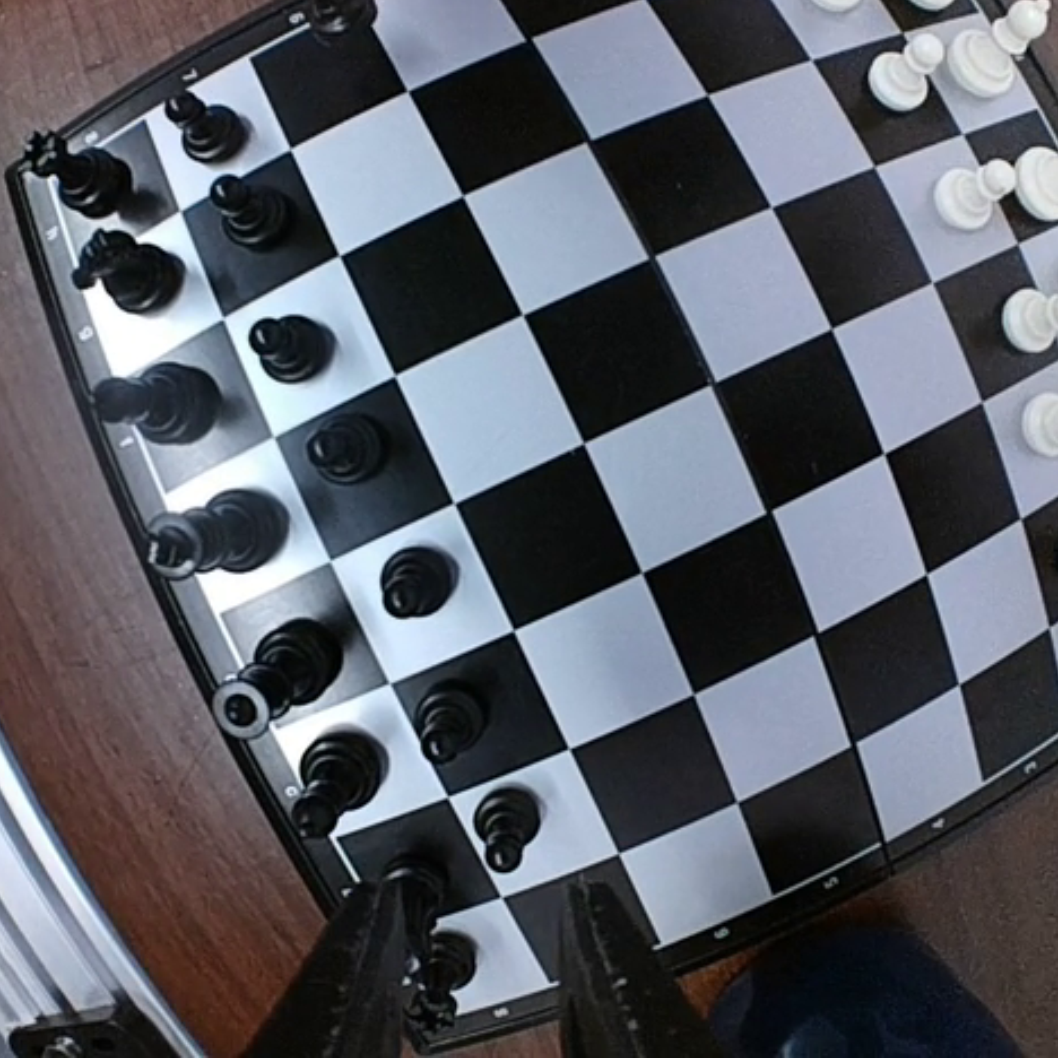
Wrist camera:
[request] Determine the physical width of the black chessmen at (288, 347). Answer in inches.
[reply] around 0.6 in
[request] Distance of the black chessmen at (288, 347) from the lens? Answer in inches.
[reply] around 6.1 in
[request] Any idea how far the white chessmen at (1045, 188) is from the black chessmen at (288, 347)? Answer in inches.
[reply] around 7.5 in
